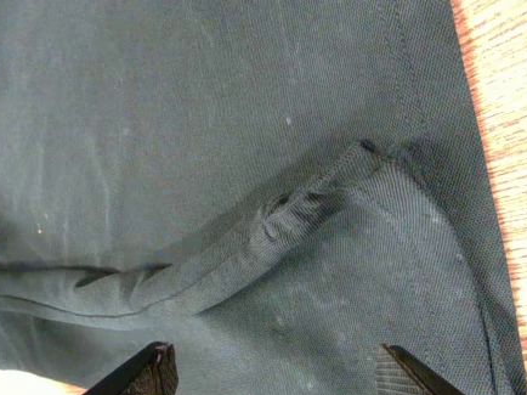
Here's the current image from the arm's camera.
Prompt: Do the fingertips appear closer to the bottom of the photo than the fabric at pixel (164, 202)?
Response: Yes.

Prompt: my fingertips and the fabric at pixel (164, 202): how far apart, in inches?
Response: Approximately 5.2 in.

